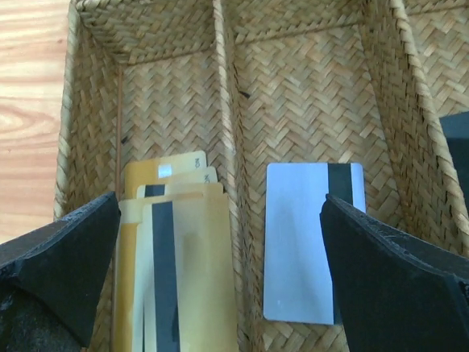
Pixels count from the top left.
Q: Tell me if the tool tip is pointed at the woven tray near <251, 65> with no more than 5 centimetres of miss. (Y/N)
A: Y
